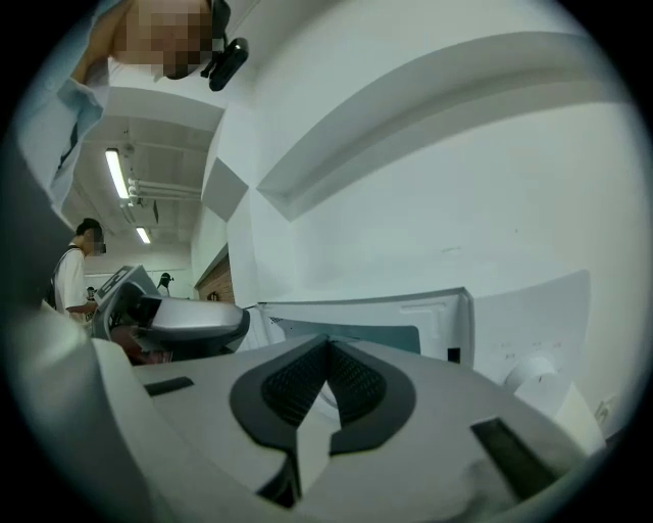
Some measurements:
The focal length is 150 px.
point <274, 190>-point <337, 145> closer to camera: point <337, 145>
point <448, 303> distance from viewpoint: 11cm
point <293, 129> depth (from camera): 43cm
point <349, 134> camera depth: 43cm
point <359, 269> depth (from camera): 48cm
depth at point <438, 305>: 11cm
